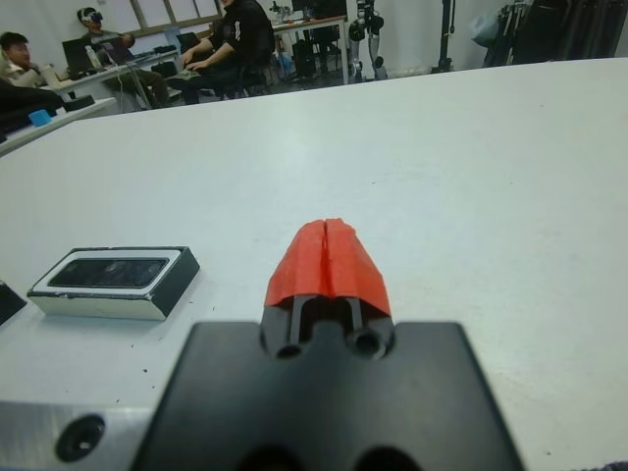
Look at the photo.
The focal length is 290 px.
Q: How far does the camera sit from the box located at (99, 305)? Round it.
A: 18 centimeters
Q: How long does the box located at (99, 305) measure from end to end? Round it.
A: 11 centimeters
